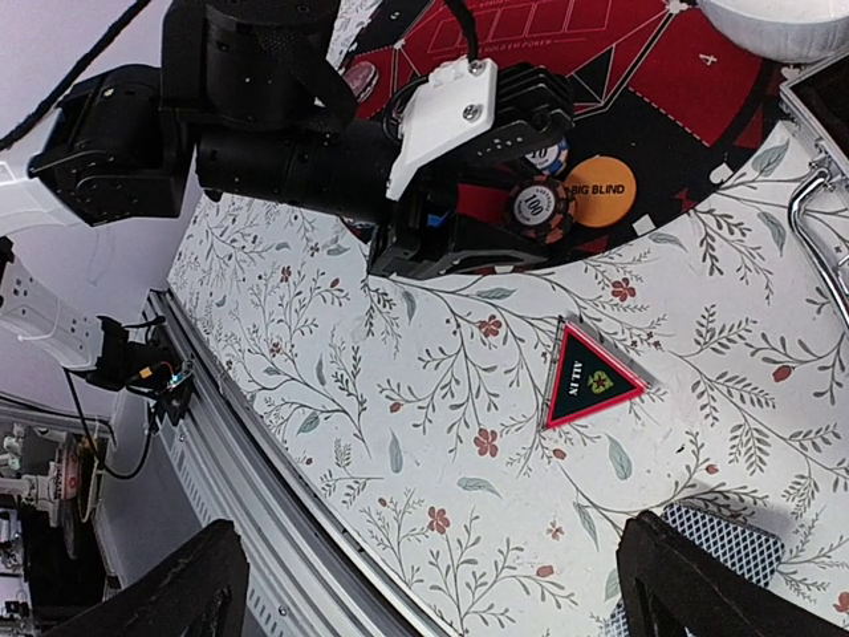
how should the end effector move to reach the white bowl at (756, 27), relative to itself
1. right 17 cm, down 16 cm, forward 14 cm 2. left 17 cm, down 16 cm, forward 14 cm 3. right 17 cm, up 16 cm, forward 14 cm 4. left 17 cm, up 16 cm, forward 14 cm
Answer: 3
